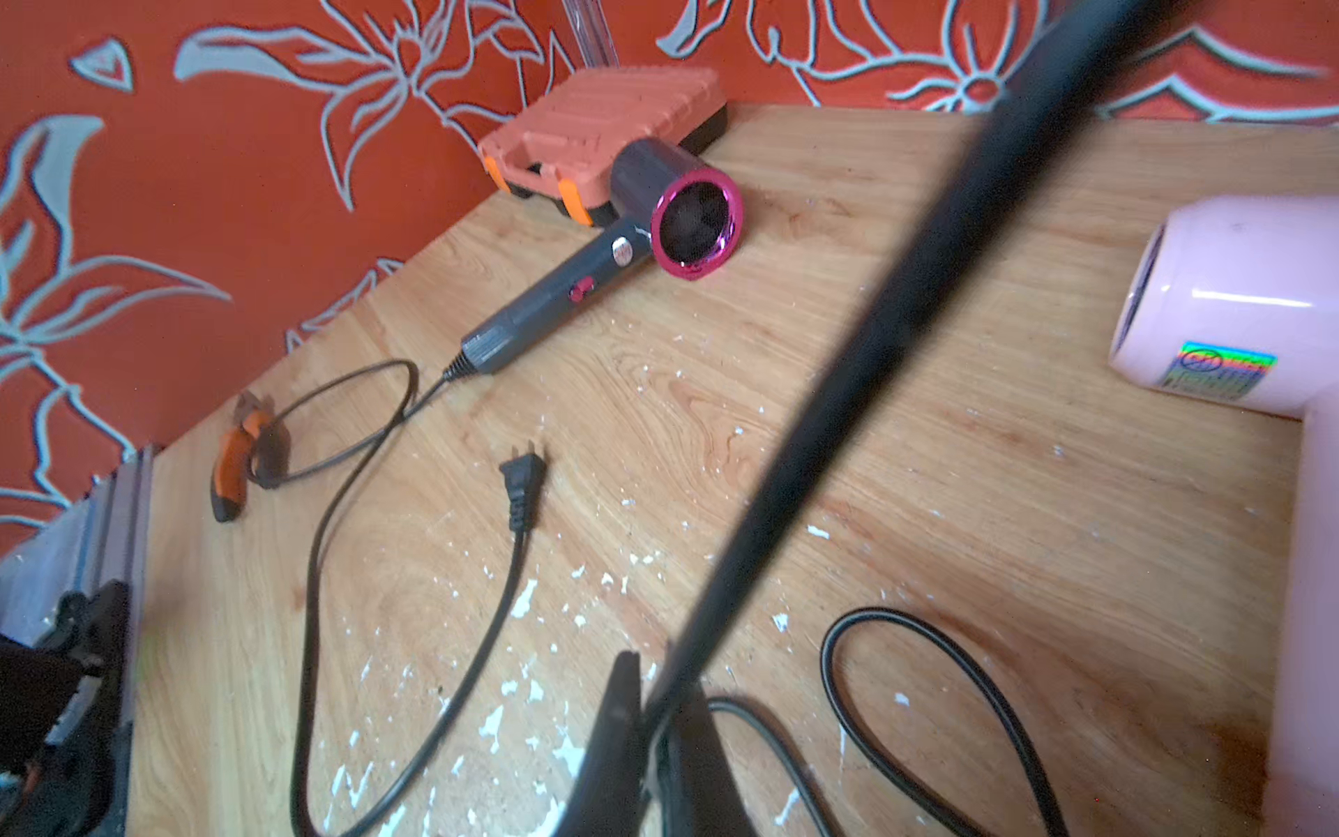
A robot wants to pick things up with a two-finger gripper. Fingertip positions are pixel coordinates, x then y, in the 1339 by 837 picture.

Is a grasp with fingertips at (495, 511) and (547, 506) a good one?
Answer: Yes

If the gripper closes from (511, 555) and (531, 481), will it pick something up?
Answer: No

